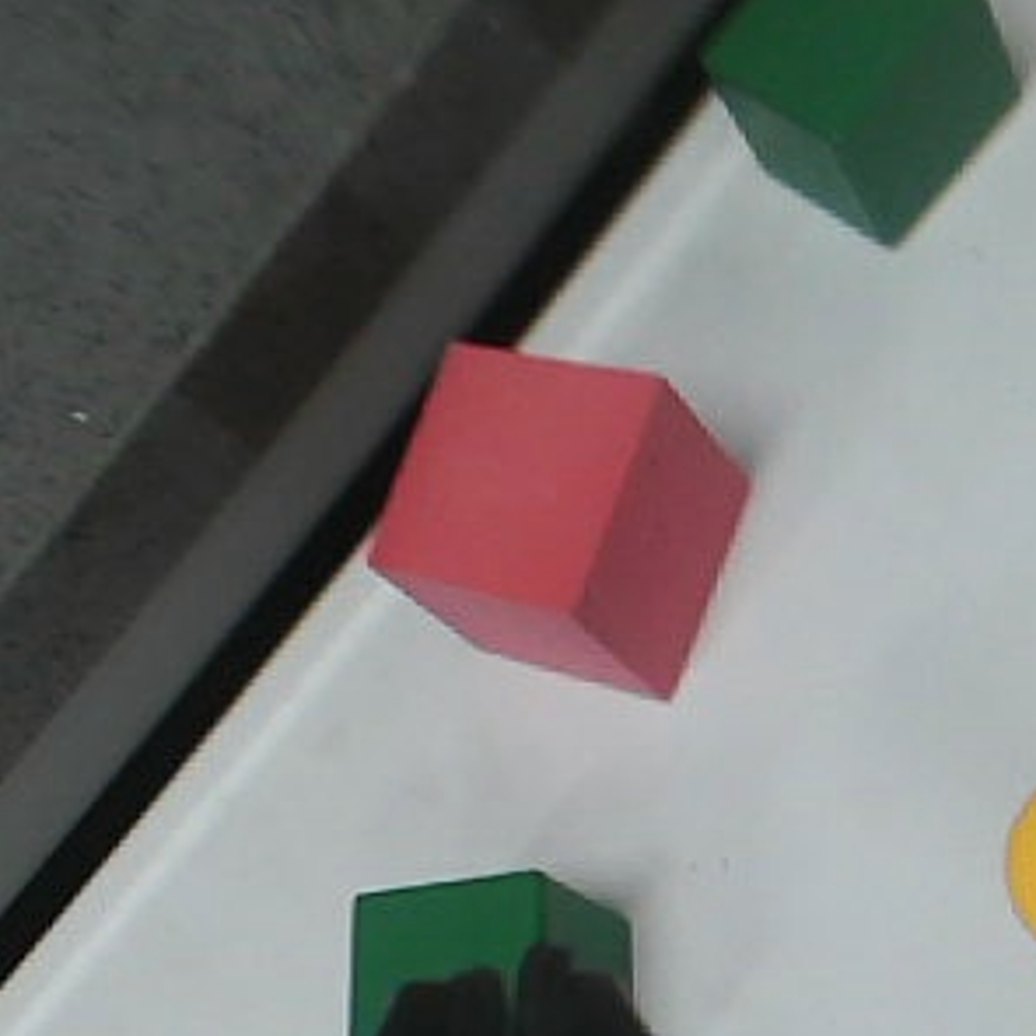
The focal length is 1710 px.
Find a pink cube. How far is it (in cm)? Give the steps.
Position in the image: (558, 519)
Edge pixels: (407, 452), (720, 566)
Apparent size = √((720 − 407)² + (566 − 452)²) = 333 px
Actual size ≈ 8.1 cm
Depth = focal length × actual size ÷ apparent size = 1710 × 8.1 ÷ 333 = 41.6 cm
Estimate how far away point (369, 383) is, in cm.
45.1
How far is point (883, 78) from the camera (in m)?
0.39
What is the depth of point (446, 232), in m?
0.43
